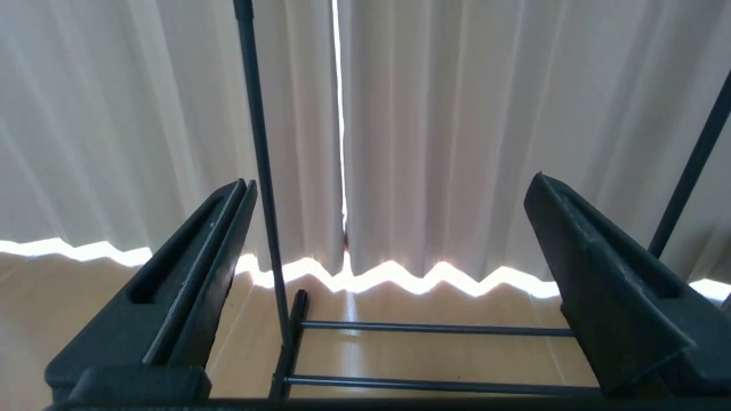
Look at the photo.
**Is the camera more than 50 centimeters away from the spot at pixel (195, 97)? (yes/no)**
yes

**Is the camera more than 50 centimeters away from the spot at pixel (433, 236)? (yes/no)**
yes

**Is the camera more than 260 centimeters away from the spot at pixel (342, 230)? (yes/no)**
no

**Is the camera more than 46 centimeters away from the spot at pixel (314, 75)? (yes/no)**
yes

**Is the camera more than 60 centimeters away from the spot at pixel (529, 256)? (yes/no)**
yes

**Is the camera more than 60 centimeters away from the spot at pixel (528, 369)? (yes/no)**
yes

